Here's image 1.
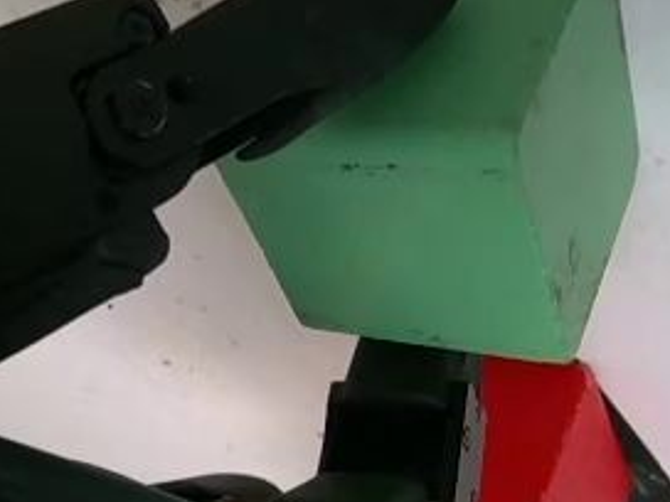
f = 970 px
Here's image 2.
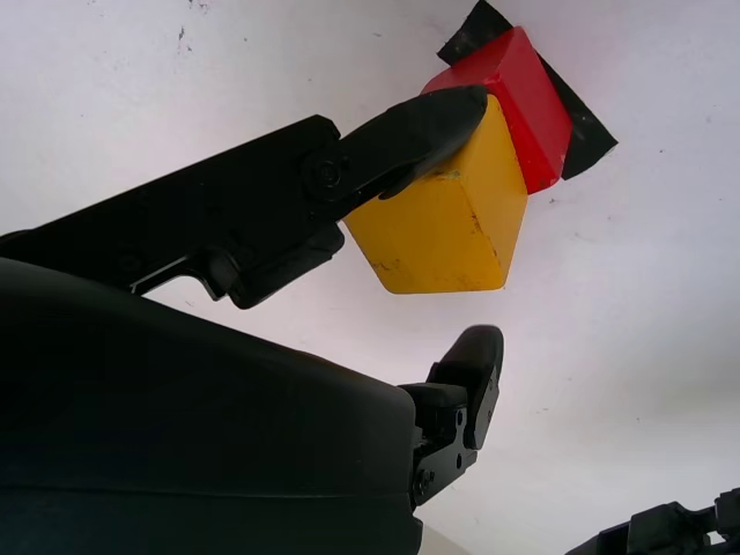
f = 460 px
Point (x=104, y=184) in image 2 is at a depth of 37.3 centimeters.
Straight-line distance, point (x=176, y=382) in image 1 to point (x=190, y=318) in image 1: 5.2 centimeters.
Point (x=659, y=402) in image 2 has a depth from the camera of 31.5 centimeters.
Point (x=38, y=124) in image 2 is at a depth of 34.5 centimeters.
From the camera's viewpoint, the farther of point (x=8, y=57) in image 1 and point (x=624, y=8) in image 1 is point (x=624, y=8) in image 1.
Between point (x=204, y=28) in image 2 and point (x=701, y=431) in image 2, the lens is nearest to point (x=204, y=28) in image 2.
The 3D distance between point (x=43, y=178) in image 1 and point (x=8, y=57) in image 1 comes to 1.1 centimeters.
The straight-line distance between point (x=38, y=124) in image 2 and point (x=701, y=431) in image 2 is 54.0 centimeters.
